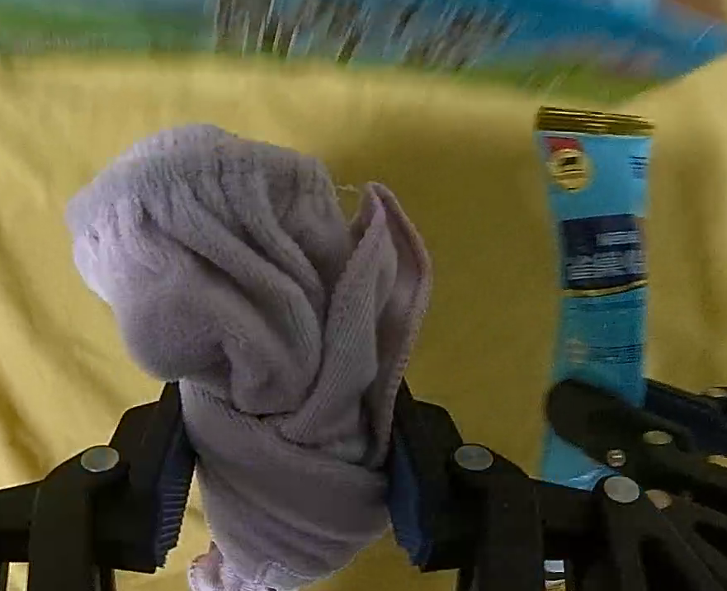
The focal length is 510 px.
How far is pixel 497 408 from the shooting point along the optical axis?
0.251 metres

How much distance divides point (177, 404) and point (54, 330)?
136 mm

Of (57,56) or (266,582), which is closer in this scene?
(266,582)

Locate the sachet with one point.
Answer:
(599,263)

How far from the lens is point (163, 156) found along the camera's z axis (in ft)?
0.261

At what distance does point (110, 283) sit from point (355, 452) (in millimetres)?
54

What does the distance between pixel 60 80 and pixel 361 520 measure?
0.212m

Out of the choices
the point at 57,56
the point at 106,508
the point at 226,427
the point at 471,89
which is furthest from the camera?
the point at 471,89

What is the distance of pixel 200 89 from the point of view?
0.202m

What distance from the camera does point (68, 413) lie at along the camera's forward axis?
19.4cm

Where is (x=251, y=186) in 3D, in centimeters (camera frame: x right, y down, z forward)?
(-1.9, -1.9, 8.4)

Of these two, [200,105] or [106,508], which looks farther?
[200,105]

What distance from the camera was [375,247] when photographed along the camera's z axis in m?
0.092

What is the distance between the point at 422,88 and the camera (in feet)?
0.759

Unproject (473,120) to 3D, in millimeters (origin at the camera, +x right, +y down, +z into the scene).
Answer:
(57, -86, 241)

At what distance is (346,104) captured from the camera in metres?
0.221

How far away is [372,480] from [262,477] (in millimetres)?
21

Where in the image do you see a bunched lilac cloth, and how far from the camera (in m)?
(262, 295), 0.084 m

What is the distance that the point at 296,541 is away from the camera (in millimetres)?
95
